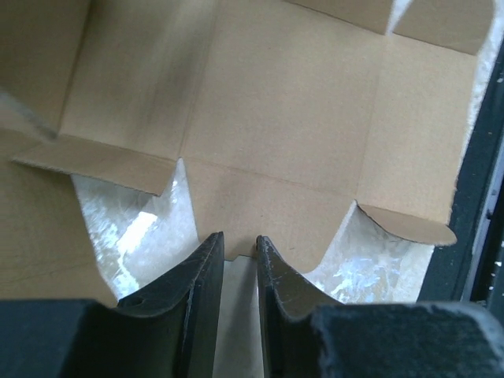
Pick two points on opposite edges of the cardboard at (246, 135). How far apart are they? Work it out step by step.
Actual span ≈ 23.2 cm
Edge pixels: (60, 135), (462, 135)
Span in the image = 462 - 60 = 402 px
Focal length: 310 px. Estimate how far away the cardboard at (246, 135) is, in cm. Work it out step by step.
Distance = focal length · actual span / span in the image = 310 · 23.2 / 402 = 17.9 cm
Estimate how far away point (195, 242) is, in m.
0.151
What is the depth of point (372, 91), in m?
0.183
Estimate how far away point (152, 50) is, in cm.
16.0
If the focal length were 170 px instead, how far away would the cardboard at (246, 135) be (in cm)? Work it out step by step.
Distance = focal length · actual span / span in the image = 170 · 23.2 / 402 = 9.8 cm
